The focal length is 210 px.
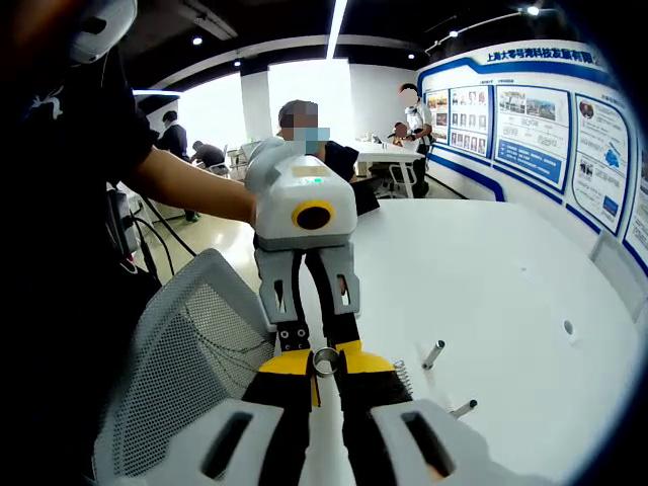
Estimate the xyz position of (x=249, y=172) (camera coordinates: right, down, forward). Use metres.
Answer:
(-0.056, -0.056, 0.139)

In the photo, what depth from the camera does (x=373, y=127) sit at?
12.616 ft

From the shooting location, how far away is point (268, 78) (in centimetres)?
320.7

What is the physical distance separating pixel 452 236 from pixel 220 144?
4.850 m

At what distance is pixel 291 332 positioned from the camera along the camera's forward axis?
0.146 meters

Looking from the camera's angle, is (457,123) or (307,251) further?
(457,123)

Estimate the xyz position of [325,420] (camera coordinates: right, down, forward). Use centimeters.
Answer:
(-0.3, 20.3, 19.6)

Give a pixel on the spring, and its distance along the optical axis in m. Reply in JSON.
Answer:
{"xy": [326, 360], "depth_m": 0.119}

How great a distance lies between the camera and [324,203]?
13.4 centimetres

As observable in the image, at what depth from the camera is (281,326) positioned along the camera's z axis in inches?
5.78

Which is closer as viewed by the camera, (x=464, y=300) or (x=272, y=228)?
(x=272, y=228)

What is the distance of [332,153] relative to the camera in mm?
950

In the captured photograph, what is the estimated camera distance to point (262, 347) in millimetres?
307

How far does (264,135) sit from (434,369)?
185.07 inches

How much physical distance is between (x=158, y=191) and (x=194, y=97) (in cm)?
515.5

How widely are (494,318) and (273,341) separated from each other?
399 millimetres

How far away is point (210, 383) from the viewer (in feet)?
0.656

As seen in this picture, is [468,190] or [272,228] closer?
[272,228]
